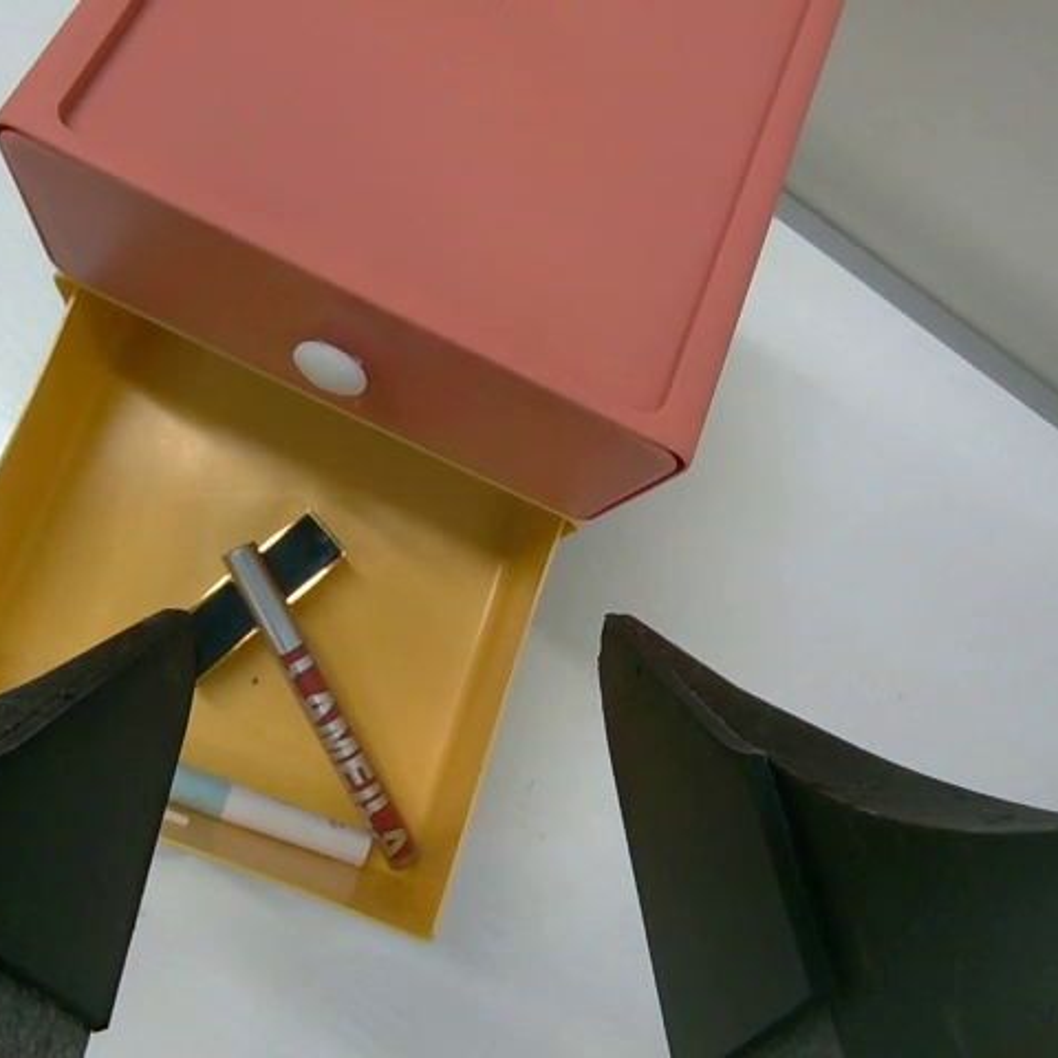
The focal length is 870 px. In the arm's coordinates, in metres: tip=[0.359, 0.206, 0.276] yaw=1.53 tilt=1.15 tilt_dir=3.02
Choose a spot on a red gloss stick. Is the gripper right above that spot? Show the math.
Red gloss stick: at (331, 717)
Where the gripper would land: (324, 701)
Error right in the picture ~ 0.003 m
Error up in the picture ~ -0.005 m
Picture right, in the arm's axes = (cos(yaw), sin(yaw)) = (cos(1.53), sin(1.53)) = (0.041, 0.999)
Picture up, in the arm's axes = (-sin(yaw), cos(yaw)) = (-0.999, 0.041)
Move = error right * picture right + error up * picture up = 0.003 * (0.041, 0.999) + (-0.005) * (-0.999, 0.041) = (0.005, 0.003) m
New position = tip + move = (0.359, 0.206) + (0.005, 0.003) = (0.364, 0.209) m
Length of the move = sqrt(0.005**2 + 0.003**2) = 0.006 m
Lined up (within 0.02 m)? 0.006 < 0.02, so yes
